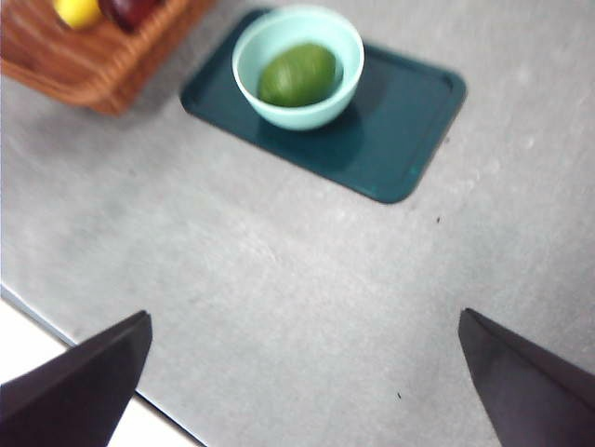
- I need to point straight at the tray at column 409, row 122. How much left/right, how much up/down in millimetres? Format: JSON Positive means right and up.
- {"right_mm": 103, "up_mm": 14}
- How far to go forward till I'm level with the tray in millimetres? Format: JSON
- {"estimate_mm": 316}
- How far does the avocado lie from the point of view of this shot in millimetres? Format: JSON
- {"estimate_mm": 382}
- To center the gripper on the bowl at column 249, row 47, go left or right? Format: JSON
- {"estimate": "left"}
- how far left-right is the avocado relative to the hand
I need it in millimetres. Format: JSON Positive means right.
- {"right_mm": -7}
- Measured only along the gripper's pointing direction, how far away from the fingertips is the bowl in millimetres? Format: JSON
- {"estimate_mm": 324}
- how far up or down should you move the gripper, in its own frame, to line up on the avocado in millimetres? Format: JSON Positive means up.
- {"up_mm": 58}
